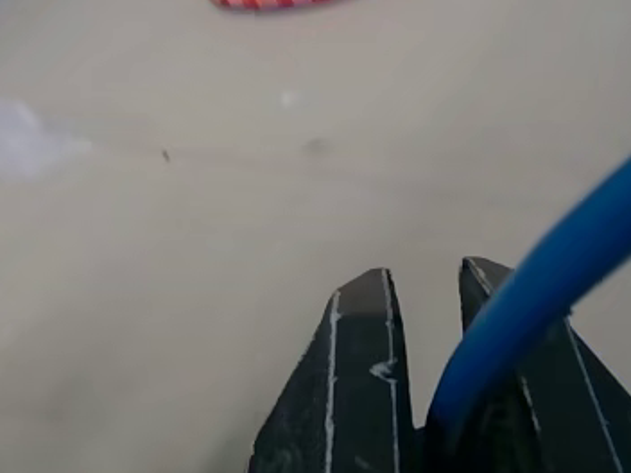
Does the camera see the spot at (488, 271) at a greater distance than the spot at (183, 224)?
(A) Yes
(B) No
B
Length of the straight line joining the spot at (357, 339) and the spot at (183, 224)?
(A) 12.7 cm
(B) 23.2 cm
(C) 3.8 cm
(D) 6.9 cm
B
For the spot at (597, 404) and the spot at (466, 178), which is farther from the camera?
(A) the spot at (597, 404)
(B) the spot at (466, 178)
B
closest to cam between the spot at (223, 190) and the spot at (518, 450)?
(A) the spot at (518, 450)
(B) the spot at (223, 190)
A
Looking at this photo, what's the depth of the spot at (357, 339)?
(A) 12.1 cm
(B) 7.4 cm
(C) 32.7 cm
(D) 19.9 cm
B
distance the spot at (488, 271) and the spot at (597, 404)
2.2 cm
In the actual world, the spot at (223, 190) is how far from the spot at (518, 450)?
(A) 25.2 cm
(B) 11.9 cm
A
